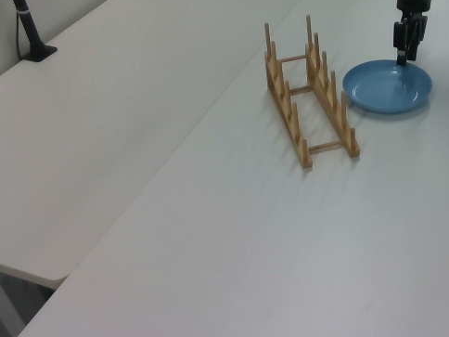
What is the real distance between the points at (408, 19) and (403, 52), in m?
0.08
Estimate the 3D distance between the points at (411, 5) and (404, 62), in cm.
13.2
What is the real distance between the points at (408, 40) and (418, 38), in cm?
6.0
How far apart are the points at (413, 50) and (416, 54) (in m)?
0.01
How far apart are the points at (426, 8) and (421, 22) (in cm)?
4.7
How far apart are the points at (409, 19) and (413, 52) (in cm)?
11.0
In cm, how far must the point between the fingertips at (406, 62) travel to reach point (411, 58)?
2.7
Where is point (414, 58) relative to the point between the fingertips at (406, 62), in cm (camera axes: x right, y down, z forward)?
2.1, -1.0, 1.6
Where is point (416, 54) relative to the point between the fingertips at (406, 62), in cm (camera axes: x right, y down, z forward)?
2.4, -2.1, 1.0
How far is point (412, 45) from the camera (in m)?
1.34
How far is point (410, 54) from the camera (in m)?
1.34
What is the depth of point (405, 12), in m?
1.25
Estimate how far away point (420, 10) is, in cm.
124.8
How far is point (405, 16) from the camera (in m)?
1.26
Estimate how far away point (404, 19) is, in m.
1.26
